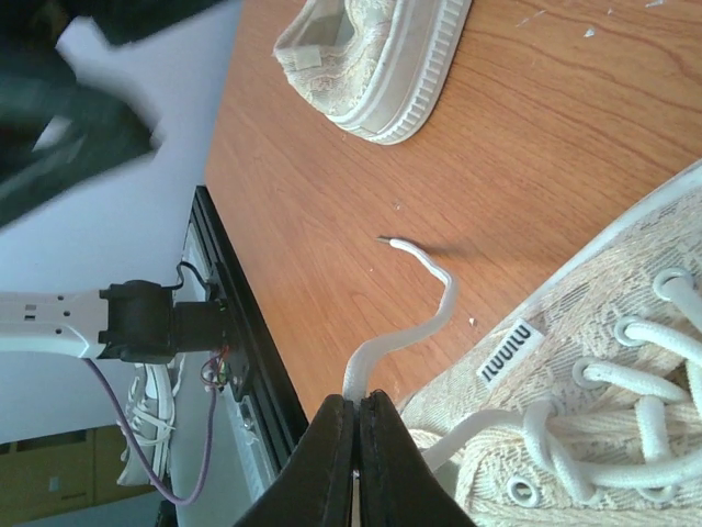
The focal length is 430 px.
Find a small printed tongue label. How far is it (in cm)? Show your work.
Position in the image: (522, 339)
Edges: (482, 379), (533, 328)
Size in pixels = √((533 − 482)² + (379 − 328)²) = 72 px
Real size ≈ 2.3 cm
Depth = focal length × real size / size in pixels = 430 × 2.3 / 72 = 13.7 cm
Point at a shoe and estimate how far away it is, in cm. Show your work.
Position in the image: (369, 60)
Edges: (285, 72), (446, 72)
Size in pixels = 446 − 285 = 161 px
Real size ≈ 9.3 cm
Depth = focal length × real size / size in pixels = 430 × 9.3 / 161 = 24.8 cm
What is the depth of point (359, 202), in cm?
31.9
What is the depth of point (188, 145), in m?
0.702
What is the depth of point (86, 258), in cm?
74.3
